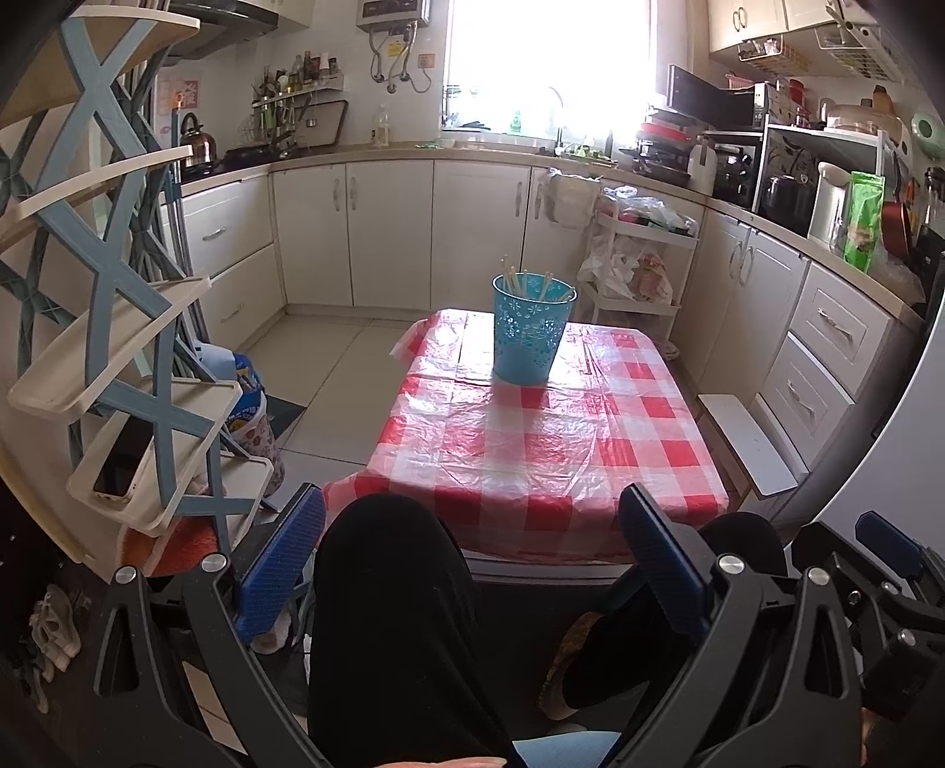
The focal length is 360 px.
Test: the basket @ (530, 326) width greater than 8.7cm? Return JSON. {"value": true}
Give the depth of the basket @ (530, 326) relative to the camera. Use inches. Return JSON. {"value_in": 21.5}
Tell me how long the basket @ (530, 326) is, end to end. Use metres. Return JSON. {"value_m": 0.197}
